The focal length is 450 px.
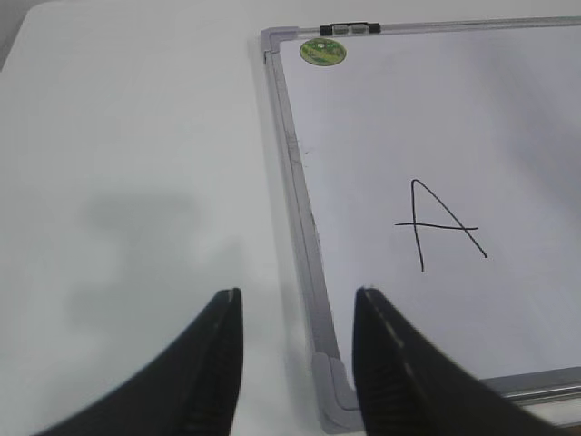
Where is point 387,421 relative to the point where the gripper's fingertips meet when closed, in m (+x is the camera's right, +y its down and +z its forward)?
(0.016, 0.007, -0.033)

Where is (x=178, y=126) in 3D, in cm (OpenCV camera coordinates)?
(-11.2, -7.6, 44.5)

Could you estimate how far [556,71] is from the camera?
52.6 cm

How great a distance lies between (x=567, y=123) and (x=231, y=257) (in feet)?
1.237

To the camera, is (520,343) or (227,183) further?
(227,183)

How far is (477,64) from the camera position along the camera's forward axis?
0.526 m

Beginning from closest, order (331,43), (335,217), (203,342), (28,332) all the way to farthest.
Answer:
(203,342) < (28,332) < (335,217) < (331,43)

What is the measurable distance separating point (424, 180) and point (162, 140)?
252 millimetres

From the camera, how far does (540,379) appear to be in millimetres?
308

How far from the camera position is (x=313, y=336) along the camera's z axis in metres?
0.318

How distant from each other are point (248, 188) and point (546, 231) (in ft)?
0.853

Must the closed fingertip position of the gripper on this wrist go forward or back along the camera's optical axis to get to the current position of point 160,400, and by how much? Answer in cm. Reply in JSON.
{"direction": "back", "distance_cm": 5.0}

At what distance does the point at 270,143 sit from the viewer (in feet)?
1.434

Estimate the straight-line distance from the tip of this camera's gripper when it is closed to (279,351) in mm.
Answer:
207

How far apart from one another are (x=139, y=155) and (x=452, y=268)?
29.4 centimetres

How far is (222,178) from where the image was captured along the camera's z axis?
408mm

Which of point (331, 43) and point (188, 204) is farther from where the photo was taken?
point (331, 43)

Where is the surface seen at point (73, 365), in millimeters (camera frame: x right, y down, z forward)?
(-146, 109, 303)

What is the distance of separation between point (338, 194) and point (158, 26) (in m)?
0.327

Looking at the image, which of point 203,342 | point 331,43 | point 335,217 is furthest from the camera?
point 331,43

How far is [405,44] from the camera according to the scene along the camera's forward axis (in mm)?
545

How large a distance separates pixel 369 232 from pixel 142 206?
7.67 inches

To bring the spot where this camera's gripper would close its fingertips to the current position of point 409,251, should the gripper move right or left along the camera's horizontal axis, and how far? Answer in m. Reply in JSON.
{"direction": "right", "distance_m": 0.095}

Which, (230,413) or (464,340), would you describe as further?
(464,340)

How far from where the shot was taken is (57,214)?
0.375m

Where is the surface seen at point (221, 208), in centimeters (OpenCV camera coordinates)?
(-6.0, 0.5, 38.7)

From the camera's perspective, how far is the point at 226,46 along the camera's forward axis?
1.739 ft
